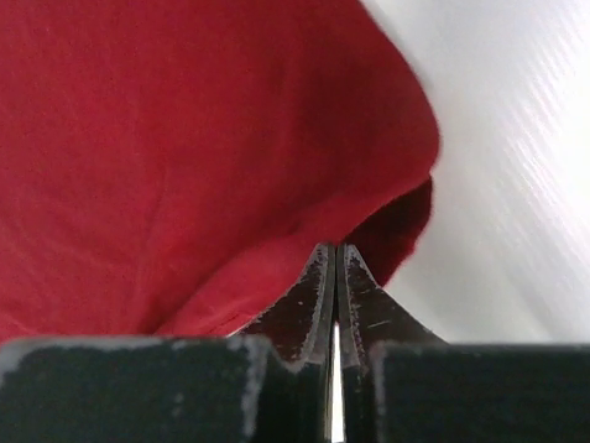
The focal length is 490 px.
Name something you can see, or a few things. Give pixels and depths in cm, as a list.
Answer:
- red t-shirt [163,109]: 27.0 cm

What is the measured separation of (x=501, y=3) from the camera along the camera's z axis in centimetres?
16.6

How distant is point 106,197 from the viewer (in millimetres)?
334

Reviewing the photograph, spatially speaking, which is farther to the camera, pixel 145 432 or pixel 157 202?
pixel 157 202

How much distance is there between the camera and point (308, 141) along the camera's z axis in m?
0.236

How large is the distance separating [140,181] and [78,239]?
0.100m

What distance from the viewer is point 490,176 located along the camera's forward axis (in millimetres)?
204

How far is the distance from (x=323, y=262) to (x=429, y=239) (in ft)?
0.430

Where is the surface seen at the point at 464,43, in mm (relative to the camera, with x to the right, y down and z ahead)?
(66, -69, 180)

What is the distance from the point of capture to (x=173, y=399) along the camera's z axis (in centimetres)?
3.4

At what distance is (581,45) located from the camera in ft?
0.524

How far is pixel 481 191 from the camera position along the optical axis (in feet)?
0.692

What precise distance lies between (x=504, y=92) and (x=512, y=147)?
2.4 cm

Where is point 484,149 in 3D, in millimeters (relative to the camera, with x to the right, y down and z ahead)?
(80, -31, 198)

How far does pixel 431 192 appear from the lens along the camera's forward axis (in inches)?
8.72

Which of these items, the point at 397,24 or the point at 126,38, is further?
the point at 126,38

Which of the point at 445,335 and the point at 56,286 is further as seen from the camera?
the point at 56,286

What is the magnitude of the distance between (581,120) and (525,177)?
3.3 centimetres
